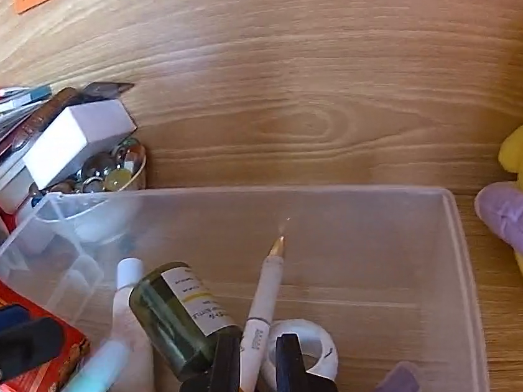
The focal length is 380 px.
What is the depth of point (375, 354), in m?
0.195
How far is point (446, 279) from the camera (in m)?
0.160
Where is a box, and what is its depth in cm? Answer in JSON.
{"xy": [84, 130], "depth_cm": 25.3}
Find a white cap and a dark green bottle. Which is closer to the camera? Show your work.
White cap: pixel (129, 270), depth ≈ 24.7 cm
Dark green bottle: pixel (181, 318), depth ≈ 18.1 cm
Depths: 18.1 < 24.7
Closer: dark green bottle
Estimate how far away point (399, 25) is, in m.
0.209
